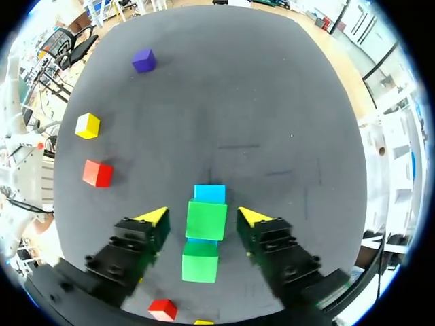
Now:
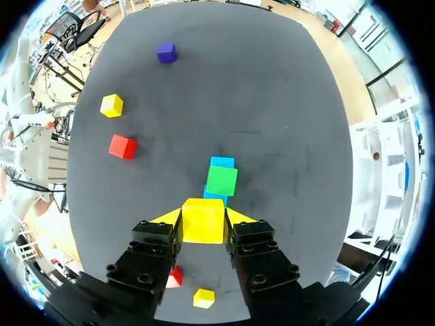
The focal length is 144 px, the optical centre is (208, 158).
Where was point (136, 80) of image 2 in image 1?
[112, 95]
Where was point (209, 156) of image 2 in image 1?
[194, 181]
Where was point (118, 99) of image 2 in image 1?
[93, 118]
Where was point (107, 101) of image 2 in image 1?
[81, 121]
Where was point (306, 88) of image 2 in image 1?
[305, 87]
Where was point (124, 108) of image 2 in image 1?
[100, 127]
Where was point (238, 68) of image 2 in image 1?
[225, 71]
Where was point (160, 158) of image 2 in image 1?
[137, 185]
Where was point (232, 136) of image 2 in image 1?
[223, 152]
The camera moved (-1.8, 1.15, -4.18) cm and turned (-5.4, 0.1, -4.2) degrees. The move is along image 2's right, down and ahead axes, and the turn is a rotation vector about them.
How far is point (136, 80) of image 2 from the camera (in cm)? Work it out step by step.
Match in image 1: (112, 95)
Lens distortion: too large to triangulate
Estimated depth ≈ 22.2 cm
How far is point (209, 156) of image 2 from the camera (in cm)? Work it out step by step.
Match in image 1: (194, 181)
Lens distortion: small
Without the rotation = (194, 181) rotated by (5.4, -0.1, 4.2) degrees = (193, 166)
Parallax in x = 193 − 209 = -16 px
Pixels from centre = 193 − 208 = -15 px
Depth = (focal length × move right − pixels from centre × move ahead) / parallax = (144 × (-1.8) − (-15) × (-4.18)) / (-16) = (-259.2 − 62.7) / (-16) = -321.9 / (-16) = 20.1 cm
